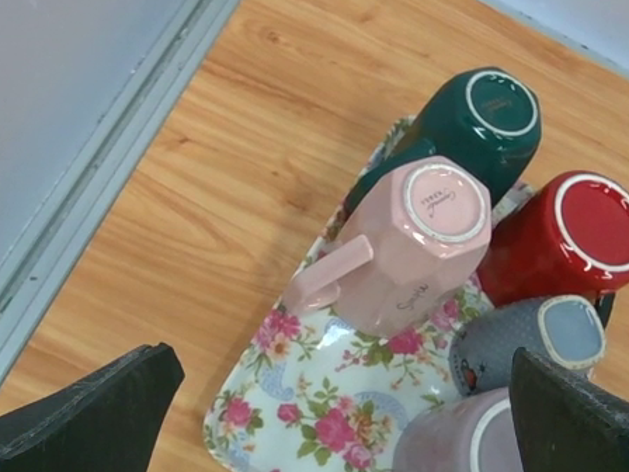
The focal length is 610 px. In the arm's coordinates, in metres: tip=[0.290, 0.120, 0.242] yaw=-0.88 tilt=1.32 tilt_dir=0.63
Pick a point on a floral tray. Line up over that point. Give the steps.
Floral tray: pixel (327, 387)
Spot straight below the gripper: (241, 470)
Error right in the image ≈ 0.052 m
Error up in the image ≈ 0.055 m
Image right, in the arm's axes = (cos(yaw), sin(yaw)) = (cos(-0.88), sin(-0.88)) = (0.637, -0.771)
Image up, in the arm's axes = (-sin(yaw), cos(yaw)) = (0.771, 0.637)
Move = error right × image right + error up × image up = 0.052 × (0.637, -0.771) + 0.055 × (0.771, 0.637) = (0.076, -0.005) m
Goal = tip + move = (0.290, 0.120) + (0.076, -0.005) = (0.366, 0.115) m
Distance to move = √(0.076² + (-0.005)²) = 0.076 m
Lined up already (within 0.02 m)? 0.076 ≥ 0.02, so no
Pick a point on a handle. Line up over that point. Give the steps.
Handle: pixel (310, 292)
Spot straight below the gripper: (241, 470)
Error right in the image ≈ 0.029 m
Error up in the image ≈ 0.094 m
Image right, in the arm's axes = (cos(yaw), sin(yaw)) = (cos(-0.88), sin(-0.88)) = (0.637, -0.771)
Image up, in the arm's axes = (-sin(yaw), cos(yaw)) = (0.771, 0.637)
Move = error right × image right + error up × image up = 0.029 × (0.637, -0.771) + 0.094 × (0.771, 0.637) = (0.091, 0.038) m
Goal = tip + move = (0.290, 0.120) + (0.091, 0.038) = (0.381, 0.158) m
Distance to move = √(0.091² + 0.038²) = 0.099 m
Lined up already (within 0.02 m)? 0.099 ≥ 0.02, so no
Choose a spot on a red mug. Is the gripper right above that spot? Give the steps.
Red mug: pixel (572, 246)
Spot straight below the gripper: (241, 470)
Error right in the image ≈ 0.184 m
Error up in the image ≈ 0.130 m
Image right, in the arm's axes = (cos(yaw), sin(yaw)) = (cos(-0.88), sin(-0.88)) = (0.637, -0.771)
Image up, in the arm's axes = (-sin(yaw), cos(yaw)) = (0.771, 0.637)
Move = error right × image right + error up × image up = 0.184 × (0.637, -0.771) + 0.130 × (0.771, 0.637) = (0.217, -0.059) m
Goal = tip + move = (0.290, 0.120) + (0.217, -0.059) = (0.507, 0.061) m
Distance to move = √(0.217² + (-0.059)²) = 0.225 m
Lined up (within 0.02 m)? 0.225 ≥ 0.02, so no
